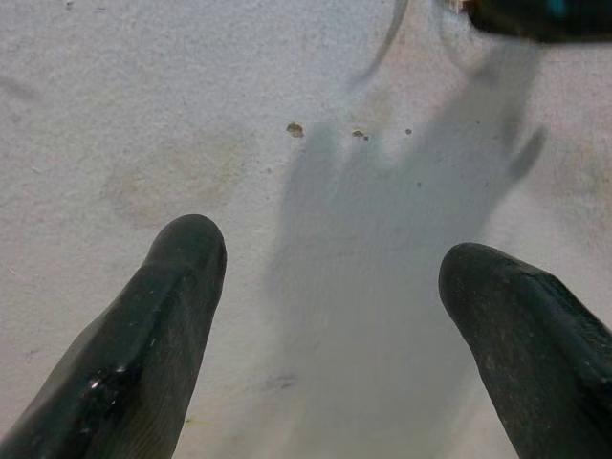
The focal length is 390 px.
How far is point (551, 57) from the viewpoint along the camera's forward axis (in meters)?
0.20

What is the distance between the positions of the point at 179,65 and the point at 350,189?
0.348 ft

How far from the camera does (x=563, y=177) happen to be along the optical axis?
235mm

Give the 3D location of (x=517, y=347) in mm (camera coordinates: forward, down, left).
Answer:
(72, 22, -39)

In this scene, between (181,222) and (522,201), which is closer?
(181,222)

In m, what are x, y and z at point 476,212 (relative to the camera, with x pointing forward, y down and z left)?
(0.237, -0.011, -0.103)

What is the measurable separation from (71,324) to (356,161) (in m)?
0.19

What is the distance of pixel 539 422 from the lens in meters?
0.07

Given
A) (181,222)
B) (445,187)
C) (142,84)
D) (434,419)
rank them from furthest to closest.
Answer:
(434,419) → (445,187) → (142,84) → (181,222)

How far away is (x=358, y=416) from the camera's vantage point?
12.62 inches

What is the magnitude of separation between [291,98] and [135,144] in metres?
0.08

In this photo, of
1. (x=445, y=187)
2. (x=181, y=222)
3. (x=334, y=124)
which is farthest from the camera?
(x=445, y=187)

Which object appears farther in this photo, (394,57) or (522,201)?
(522,201)

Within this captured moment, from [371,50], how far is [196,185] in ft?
0.36

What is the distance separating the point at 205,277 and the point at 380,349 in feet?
0.75

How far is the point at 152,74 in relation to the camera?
0.17 metres

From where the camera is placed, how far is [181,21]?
6.27 inches

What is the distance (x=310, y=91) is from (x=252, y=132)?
0.03 metres

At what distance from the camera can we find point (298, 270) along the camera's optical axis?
0.775 feet

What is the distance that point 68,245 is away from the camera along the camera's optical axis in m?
0.20

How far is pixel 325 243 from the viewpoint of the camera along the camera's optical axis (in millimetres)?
230

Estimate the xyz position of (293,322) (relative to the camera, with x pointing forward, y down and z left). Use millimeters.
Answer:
(257, 62, 12)
